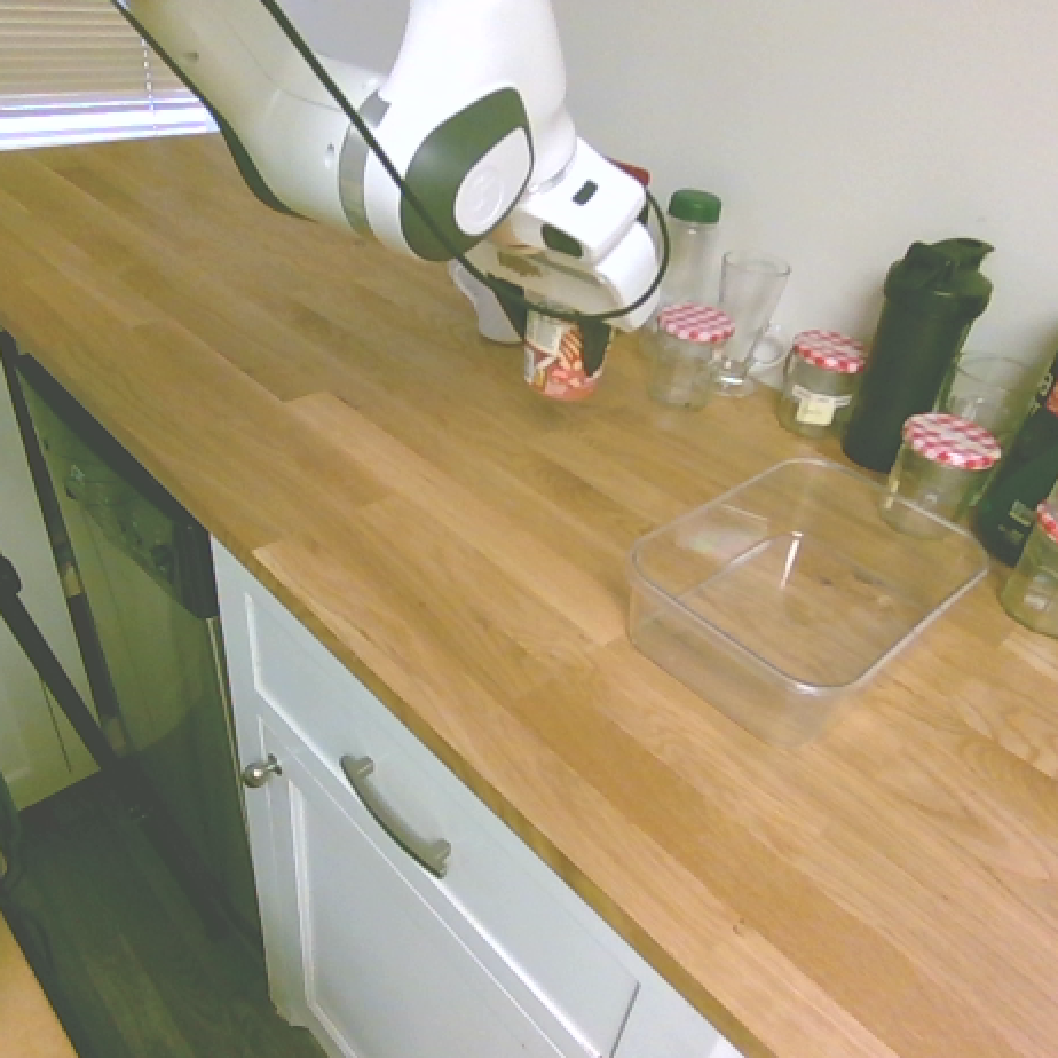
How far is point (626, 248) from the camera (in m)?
0.615
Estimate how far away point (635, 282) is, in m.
0.631
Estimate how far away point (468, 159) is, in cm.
49.1
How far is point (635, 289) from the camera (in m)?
0.634
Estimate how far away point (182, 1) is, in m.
0.437
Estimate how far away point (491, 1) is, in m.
0.484
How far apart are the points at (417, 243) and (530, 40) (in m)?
0.131
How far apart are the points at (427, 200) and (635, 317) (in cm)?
21.0
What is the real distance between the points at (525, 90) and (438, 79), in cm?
6.4
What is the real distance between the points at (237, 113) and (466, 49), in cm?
13.7
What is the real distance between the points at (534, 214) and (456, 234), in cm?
10.0
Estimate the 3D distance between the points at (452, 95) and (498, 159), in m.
0.041
